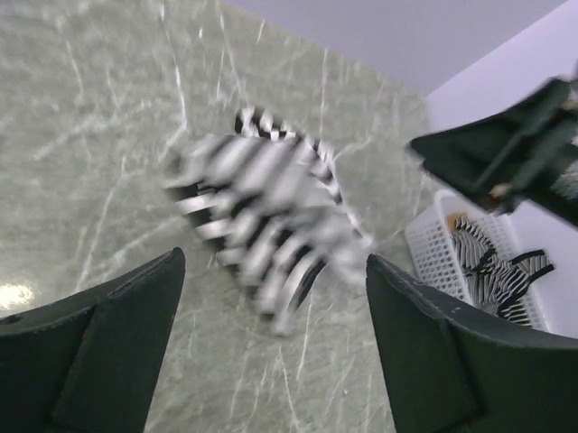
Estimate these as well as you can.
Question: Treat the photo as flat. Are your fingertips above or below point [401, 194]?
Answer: Below.

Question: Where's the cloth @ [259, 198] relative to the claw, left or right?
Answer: Left.

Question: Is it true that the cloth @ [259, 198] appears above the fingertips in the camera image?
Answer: Yes.

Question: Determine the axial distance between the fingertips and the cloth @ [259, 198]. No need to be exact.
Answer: About 23 cm.

